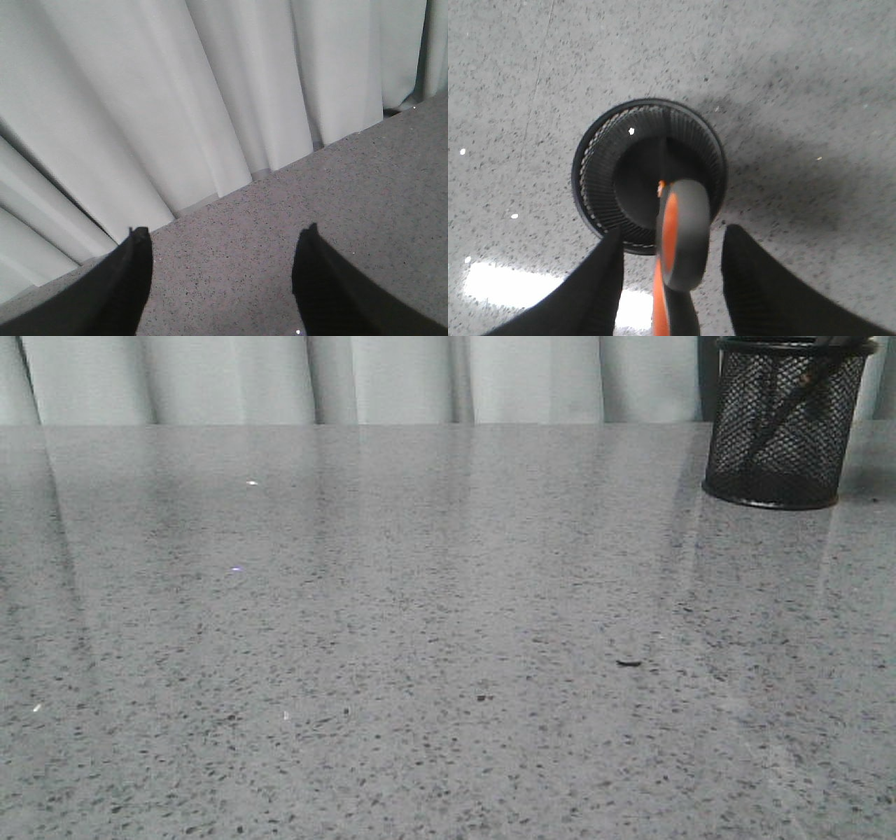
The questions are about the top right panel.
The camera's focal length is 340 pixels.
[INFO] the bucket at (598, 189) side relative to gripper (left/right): Left.
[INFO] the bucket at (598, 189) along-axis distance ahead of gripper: 11.6 centimetres.
